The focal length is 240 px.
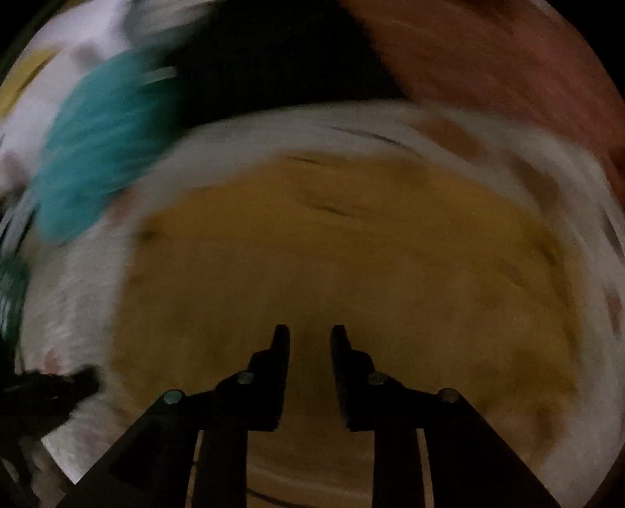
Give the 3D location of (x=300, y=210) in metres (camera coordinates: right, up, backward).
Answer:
(-0.007, 0.046, -0.186)

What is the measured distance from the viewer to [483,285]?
12.7 centimetres

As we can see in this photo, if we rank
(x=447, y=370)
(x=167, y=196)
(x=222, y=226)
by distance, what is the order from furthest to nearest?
(x=167, y=196) > (x=222, y=226) > (x=447, y=370)

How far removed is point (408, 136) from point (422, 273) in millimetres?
164

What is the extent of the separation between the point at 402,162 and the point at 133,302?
29.0cm

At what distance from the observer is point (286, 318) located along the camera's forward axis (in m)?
0.156

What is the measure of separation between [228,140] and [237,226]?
0.165 m

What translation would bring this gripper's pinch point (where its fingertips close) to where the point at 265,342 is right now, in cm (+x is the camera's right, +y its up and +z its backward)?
(-3.0, -1.3, -2.3)

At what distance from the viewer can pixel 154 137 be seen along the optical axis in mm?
258

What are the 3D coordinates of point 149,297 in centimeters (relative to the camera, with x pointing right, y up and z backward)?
(-14.9, -2.7, -18.7)

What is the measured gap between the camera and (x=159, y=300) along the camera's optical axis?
181 mm

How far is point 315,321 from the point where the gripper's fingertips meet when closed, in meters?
0.021

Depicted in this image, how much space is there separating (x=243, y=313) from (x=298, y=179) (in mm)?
123

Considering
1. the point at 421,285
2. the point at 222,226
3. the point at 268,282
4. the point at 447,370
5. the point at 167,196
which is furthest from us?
the point at 167,196

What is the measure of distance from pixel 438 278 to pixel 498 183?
136 mm

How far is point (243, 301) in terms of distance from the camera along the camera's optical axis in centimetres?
16.8

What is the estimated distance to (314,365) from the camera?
0.455 feet

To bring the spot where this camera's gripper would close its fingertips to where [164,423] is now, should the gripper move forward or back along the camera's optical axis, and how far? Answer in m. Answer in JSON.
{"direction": "back", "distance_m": 0.075}

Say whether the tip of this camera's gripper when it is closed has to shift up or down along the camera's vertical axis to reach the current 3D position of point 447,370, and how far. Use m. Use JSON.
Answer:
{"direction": "down", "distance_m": 0.023}

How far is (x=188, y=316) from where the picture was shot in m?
0.170

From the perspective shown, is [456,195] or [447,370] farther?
[456,195]

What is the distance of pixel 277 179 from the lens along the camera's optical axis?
206 mm

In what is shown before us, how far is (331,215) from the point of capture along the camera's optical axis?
176 millimetres

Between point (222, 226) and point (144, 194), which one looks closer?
point (222, 226)

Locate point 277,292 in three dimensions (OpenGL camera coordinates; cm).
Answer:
(-2.1, -1.6, -16.4)

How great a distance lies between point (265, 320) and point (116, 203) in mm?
338
